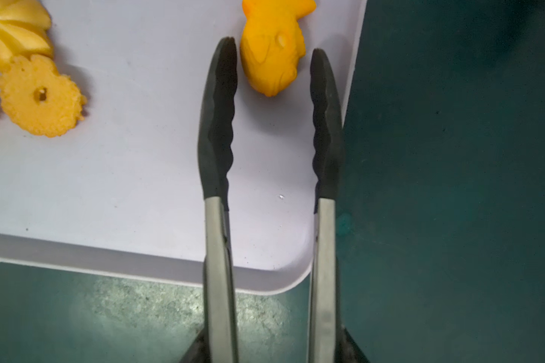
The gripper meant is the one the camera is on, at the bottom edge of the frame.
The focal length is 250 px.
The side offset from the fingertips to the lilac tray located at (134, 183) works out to 9.0 cm left.
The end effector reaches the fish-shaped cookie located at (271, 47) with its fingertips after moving 0.1 cm left, 9.6 cm up and 9.6 cm forward.
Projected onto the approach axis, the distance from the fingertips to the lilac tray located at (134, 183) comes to 8.9 cm.
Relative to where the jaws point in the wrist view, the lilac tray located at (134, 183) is 2.4 cm up.
